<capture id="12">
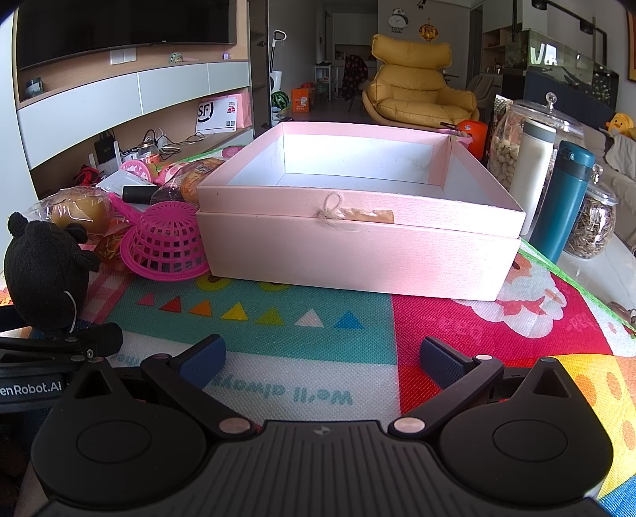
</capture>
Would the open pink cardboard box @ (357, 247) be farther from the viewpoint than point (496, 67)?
no

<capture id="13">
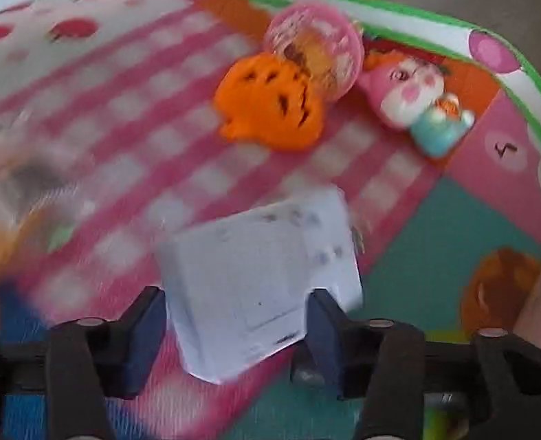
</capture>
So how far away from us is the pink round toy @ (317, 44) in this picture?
25.6 cm

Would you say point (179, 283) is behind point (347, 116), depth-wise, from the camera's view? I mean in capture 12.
no

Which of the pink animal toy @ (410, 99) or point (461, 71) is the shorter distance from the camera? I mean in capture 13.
the pink animal toy @ (410, 99)

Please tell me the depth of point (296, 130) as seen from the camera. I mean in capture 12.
30.5 cm

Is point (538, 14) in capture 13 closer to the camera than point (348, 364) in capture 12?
no

